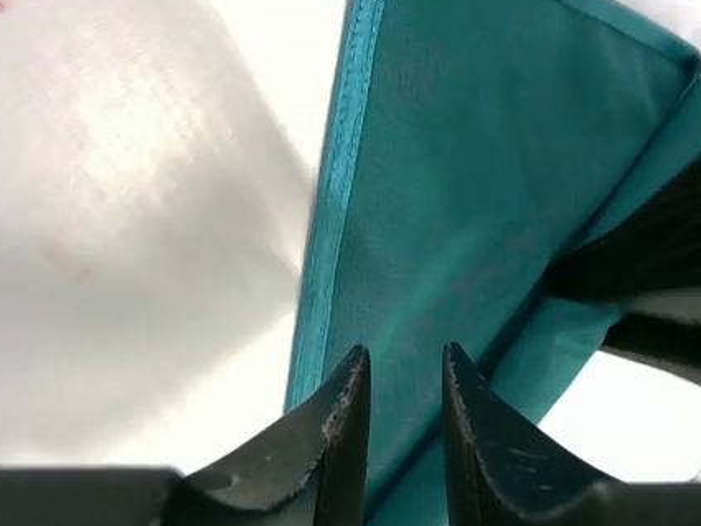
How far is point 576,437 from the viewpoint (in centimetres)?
26.4

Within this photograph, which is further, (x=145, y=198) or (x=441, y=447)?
(x=441, y=447)

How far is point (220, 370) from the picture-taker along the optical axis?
16.1 cm

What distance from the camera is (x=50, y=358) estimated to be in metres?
0.138

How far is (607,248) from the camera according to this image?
0.199 m

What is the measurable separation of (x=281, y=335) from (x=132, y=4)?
0.083m

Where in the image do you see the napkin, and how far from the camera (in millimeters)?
(497, 192), 206 millimeters

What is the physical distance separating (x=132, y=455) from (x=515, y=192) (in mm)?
138

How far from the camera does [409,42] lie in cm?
17.5

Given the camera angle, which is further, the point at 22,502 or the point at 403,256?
the point at 403,256

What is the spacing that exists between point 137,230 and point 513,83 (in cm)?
12.3

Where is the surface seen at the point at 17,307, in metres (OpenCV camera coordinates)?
(-0.065, 0.009, 0.133)

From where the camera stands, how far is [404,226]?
18.7cm

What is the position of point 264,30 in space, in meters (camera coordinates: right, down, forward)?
(-0.019, -0.054, 0.152)

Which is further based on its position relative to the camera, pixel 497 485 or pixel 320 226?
pixel 320 226

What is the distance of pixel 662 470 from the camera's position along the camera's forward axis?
0.318 metres

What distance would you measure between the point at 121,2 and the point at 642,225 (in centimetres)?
15.1

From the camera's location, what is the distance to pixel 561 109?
0.710 ft
